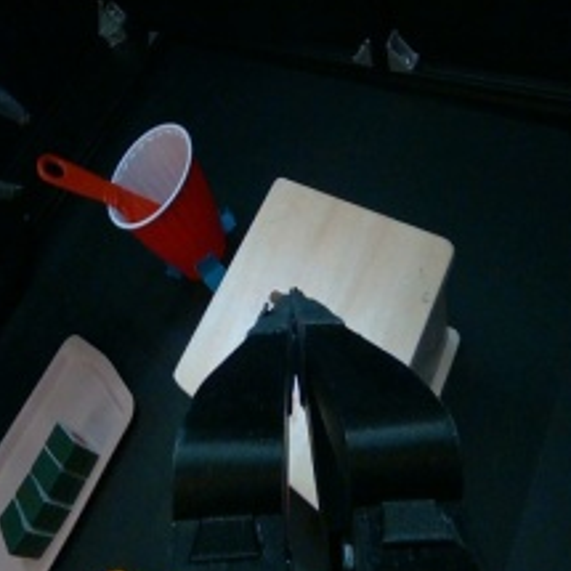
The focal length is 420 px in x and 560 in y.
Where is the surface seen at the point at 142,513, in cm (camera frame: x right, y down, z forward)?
(-13.7, 16.4, 39.9)

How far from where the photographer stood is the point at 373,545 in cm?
7.1

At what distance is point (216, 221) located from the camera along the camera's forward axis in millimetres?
462

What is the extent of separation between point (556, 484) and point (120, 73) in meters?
0.74

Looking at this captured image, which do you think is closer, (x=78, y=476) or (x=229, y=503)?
(x=229, y=503)

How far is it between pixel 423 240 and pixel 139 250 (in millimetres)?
398

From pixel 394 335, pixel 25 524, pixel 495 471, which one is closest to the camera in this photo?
pixel 394 335

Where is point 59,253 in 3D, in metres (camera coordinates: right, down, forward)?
(-0.345, -0.036, 0.622)

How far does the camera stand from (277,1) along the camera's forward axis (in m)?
0.52

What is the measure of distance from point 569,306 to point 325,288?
19.8 cm

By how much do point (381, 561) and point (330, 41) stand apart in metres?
0.51

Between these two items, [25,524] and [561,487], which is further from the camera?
[25,524]

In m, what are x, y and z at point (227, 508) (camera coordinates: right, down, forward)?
(-0.010, 0.029, 0.072)

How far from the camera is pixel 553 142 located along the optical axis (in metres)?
0.39

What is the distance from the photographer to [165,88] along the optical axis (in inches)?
26.72

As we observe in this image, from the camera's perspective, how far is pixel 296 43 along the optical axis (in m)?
0.54

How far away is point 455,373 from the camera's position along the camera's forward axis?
34.2 centimetres

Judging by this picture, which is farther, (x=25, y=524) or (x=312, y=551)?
(x=25, y=524)

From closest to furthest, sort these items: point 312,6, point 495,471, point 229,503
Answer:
point 229,503
point 495,471
point 312,6

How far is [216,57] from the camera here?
659mm

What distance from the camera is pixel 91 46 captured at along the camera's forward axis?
2.471 ft

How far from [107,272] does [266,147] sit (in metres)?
0.25

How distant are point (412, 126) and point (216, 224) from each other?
232 mm
